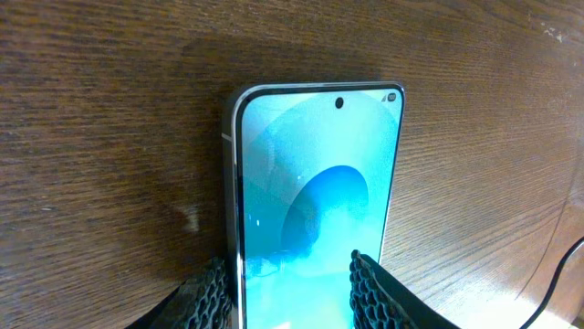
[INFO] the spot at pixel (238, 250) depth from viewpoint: 8.6 centimetres
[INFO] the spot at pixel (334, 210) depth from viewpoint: 10.3 centimetres
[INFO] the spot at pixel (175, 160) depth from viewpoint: 8.2 centimetres
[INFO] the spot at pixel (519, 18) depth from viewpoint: 16.0 centimetres
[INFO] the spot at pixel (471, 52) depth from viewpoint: 14.4 centimetres
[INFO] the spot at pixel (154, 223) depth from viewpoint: 8.3 centimetres
